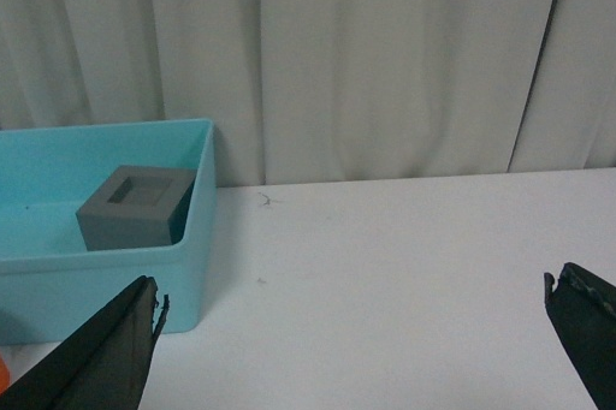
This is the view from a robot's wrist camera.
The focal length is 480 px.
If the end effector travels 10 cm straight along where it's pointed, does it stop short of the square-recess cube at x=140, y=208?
yes
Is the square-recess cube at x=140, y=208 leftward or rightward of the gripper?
left
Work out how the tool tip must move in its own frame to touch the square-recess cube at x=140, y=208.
left: 15.3 cm; down: 18.0 cm; forward: 29.0 cm
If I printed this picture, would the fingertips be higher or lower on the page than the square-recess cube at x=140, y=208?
lower
